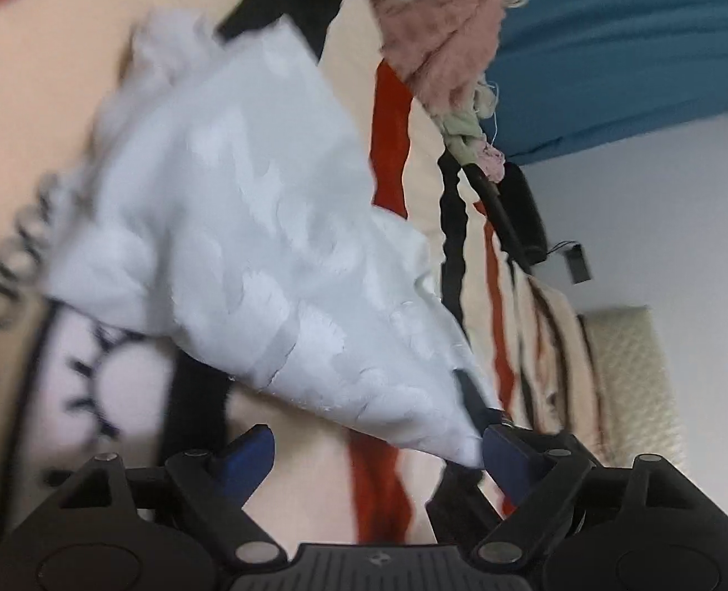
Query: Estimate the true distance between the white wall at (x=683, y=213) and the spot at pixel (x=398, y=147).
Result: Going straight from the white wall at (x=683, y=213) to the spot at pixel (x=398, y=147) covers 5.9 feet.
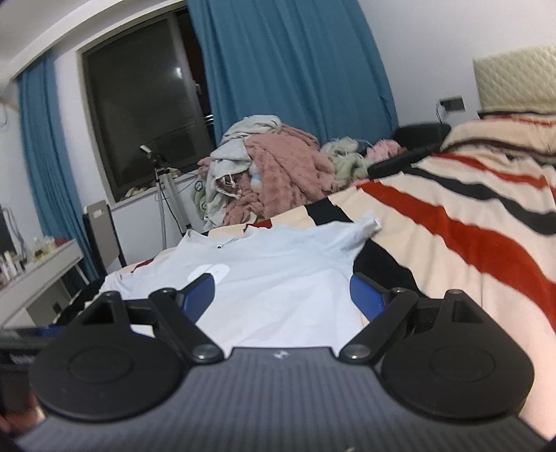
Query: Estimate the true distance between the spot at pixel (x=187, y=193) and the tripod at (x=163, y=217).
Result: Going straight from the spot at pixel (x=187, y=193) to the tripod at (x=163, y=217) covers 0.9 feet.
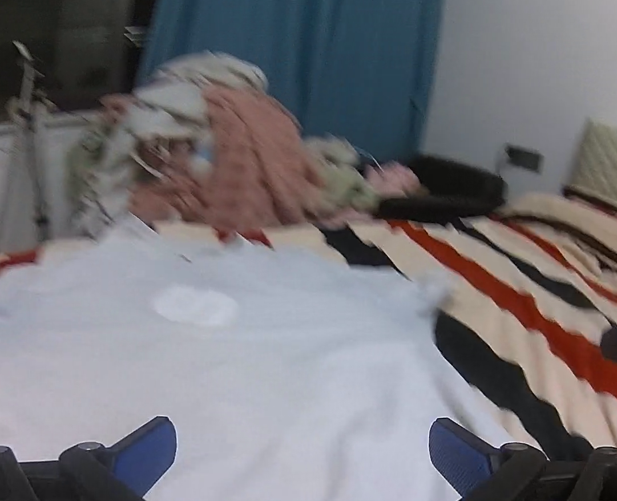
Query: Estimate the true distance between the striped bedspread at (x=557, y=323) and the pale blue T-shirt at (x=198, y=368).
Result: Going straight from the striped bedspread at (x=557, y=323) to the pale blue T-shirt at (x=198, y=368) covers 2.0 feet.
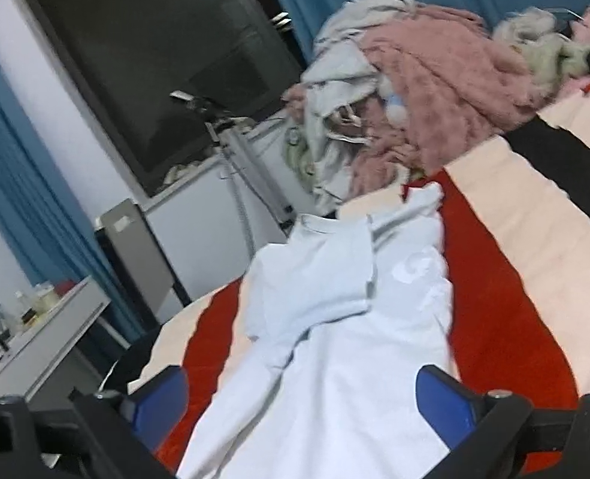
Query: Estimate the true distance between the shirt at (x=329, y=374) and the table at (x=54, y=327).
Result: Going straight from the shirt at (x=329, y=374) to the table at (x=54, y=327) covers 5.2 feet.
